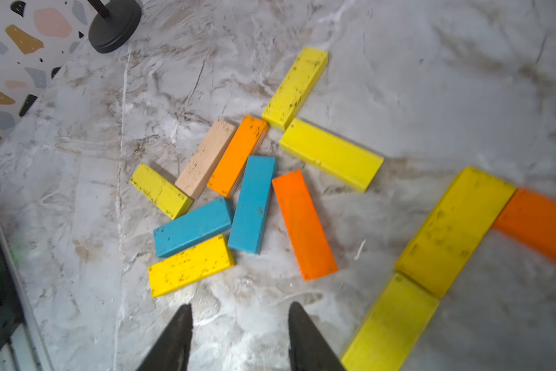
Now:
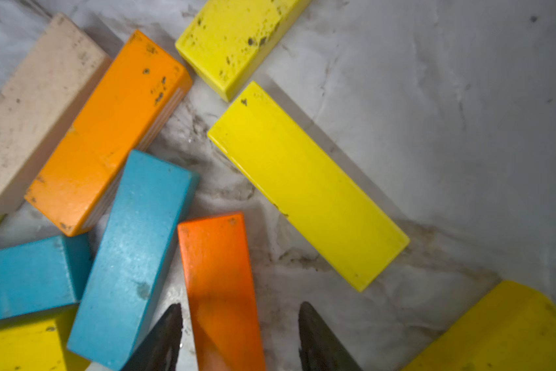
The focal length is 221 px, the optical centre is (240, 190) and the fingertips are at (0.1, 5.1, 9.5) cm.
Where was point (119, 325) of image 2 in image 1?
[251, 229]
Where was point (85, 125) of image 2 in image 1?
[229, 151]
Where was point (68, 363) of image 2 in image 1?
[228, 253]
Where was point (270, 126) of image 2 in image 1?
[305, 131]
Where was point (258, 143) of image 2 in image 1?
[301, 139]
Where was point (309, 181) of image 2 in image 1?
[327, 147]
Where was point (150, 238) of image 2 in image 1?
[260, 189]
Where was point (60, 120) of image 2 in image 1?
[219, 153]
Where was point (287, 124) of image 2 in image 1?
[314, 131]
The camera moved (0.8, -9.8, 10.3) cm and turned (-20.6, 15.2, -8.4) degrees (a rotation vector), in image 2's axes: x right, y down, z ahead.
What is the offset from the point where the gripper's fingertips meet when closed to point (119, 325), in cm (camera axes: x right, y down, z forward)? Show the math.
Match in image 1: (251, 229)
Lens distortion: small
Corrected for the turn = (251, 229) rotated by (20.6, -15.2, 8.4) degrees = (191, 145)
Shift in y = 145 − 325 = -180 px
Pixels from centre = 145 − 190 = -45 px
Depth = (focal length × move down − pixels from centre × move ahead) / shift = (221 × (-9.8) − (-45) × 10.3) / (-180) = (-2165.8 − (-463.5)) / (-180) = -1702.3 / (-180) = 9.5 cm
Right of the camera ≈ -5.2 cm
Down from the camera ≈ 5.4 cm
Offset = (right, down, depth) − fingertips = (-5.2, 5.4, 9.5) − (0.1, 5.1, 9.5) = (-5.3, 0.3, 0.0) cm
Between the fingers? no
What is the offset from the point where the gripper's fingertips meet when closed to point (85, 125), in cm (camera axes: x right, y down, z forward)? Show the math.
Match in image 1: (229, 151)
Lens distortion: small
Corrected for the turn = (229, 151) rotated by (20.6, -15.2, 8.4) degrees = (175, 48)
Shift in x = 175 − 85 = 90 px
Pixels from centre = 175 − 240 = -65 px
Depth = (focal length × move right − pixels from centre × move ahead) / shift = (221 × 0.8 − (-65) × 10.3) / 90 = (176.8 − (-669.5)) / 90 = 846.3 / 90 = 9.4 cm
Right of the camera ≈ -6.6 cm
Down from the camera ≈ -2.6 cm
Offset = (right, down, depth) − fingertips = (-6.6, -2.6, 9.4) − (0.1, 5.1, 9.5) = (-6.7, -7.7, -0.1) cm
Between the fingers? no
